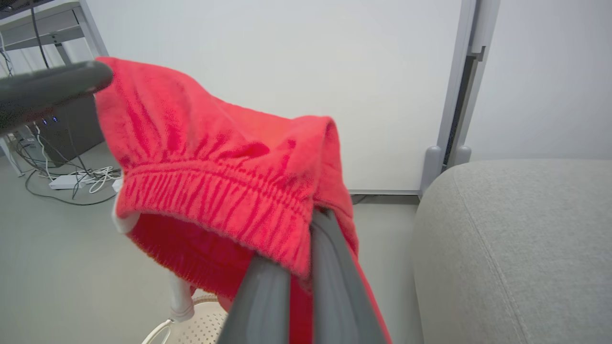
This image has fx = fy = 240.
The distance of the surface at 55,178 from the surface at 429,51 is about 190 cm.
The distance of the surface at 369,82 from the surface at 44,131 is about 188 cm.
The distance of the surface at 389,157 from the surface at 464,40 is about 35 cm.
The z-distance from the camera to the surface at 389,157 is 72 cm.
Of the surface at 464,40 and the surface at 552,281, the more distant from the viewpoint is the surface at 464,40.
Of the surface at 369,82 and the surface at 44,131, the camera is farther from the surface at 44,131.
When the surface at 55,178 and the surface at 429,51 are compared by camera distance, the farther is the surface at 55,178.
